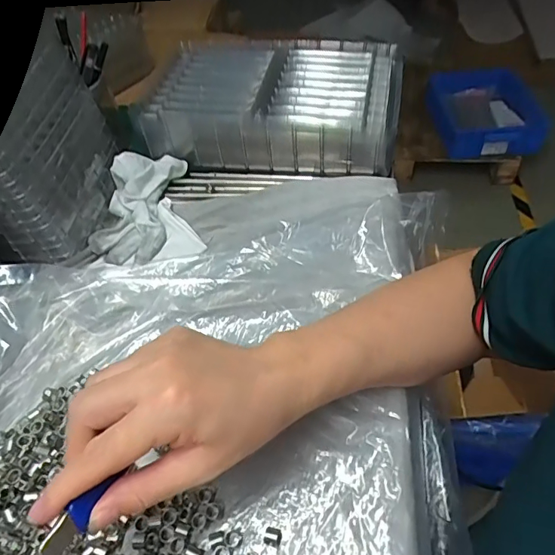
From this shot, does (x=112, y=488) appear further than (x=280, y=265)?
No

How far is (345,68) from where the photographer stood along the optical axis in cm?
55.7

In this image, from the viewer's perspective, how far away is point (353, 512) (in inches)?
11.52

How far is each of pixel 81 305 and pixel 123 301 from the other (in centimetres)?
3.9

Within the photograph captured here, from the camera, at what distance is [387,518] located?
0.29m

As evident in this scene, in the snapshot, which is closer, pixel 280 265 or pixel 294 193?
pixel 280 265

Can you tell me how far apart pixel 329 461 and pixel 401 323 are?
0.352 feet

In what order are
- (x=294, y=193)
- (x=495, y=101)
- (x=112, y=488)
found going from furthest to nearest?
(x=495, y=101), (x=294, y=193), (x=112, y=488)

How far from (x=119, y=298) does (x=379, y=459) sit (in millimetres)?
250

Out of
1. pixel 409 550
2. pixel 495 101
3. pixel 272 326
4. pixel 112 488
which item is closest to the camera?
pixel 112 488

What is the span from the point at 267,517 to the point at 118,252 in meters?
0.28

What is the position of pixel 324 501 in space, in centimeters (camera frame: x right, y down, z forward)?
(3.1, 14.6, 30.0)

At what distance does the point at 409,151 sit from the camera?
174.7 cm

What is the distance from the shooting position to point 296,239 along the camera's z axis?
1.403ft

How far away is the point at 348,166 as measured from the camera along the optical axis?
494 mm

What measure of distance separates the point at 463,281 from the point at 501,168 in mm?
1474

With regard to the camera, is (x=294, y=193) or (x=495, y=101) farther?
(x=495, y=101)

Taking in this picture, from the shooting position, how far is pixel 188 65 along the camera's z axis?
562 mm

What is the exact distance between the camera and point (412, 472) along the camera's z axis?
1.002 ft

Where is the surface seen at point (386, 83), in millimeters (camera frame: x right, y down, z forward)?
(127, -226, 536)

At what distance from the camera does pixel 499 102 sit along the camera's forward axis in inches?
70.05

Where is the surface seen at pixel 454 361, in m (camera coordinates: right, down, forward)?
(0.125, 0.060, 0.326)

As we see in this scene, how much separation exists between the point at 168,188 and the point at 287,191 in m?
0.15
